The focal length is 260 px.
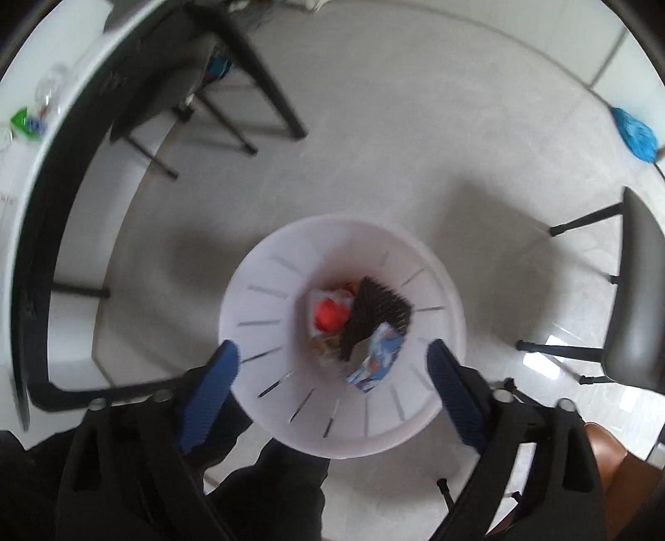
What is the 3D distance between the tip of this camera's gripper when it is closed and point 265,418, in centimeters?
18.9

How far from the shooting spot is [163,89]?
431mm

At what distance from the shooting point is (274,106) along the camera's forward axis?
2.174ft

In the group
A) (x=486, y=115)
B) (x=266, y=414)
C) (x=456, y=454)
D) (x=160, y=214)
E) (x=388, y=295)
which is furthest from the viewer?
(x=160, y=214)

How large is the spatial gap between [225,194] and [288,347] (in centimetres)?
76.0

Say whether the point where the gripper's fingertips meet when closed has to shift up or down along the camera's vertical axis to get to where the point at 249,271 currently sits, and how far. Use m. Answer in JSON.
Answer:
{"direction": "up", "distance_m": 0.039}

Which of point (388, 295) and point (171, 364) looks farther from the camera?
point (171, 364)

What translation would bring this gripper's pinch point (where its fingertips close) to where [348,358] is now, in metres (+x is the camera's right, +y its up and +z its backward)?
(0.025, -0.095, -0.254)

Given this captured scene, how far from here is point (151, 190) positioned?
100.4 cm

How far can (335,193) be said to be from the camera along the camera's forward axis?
2.727 ft

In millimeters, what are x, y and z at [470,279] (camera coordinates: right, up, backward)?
(436, -17, -726)

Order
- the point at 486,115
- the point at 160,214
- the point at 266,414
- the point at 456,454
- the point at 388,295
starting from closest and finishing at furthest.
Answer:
the point at 266,414 → the point at 388,295 → the point at 456,454 → the point at 486,115 → the point at 160,214

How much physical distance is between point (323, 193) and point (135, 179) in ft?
3.434

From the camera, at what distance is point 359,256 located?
35.3 centimetres

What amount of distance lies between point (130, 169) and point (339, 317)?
132.4 centimetres

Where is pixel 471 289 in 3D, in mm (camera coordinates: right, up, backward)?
(439, -48, -723)

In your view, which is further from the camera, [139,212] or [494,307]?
[139,212]

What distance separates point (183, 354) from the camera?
0.874 metres

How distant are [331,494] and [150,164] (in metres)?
1.775

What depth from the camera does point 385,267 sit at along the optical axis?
35.6 cm

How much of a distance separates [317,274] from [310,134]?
72.8 cm

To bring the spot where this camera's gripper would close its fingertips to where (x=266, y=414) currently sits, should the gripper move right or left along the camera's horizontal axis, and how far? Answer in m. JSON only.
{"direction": "left", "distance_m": 0.076}

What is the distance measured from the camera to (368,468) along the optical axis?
0.711 m

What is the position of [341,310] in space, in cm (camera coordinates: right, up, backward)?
(1.6, -5.7, -40.5)

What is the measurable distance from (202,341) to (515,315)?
44.08 inches

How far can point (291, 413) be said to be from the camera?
0.936ft

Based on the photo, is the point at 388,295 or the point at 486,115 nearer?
the point at 388,295
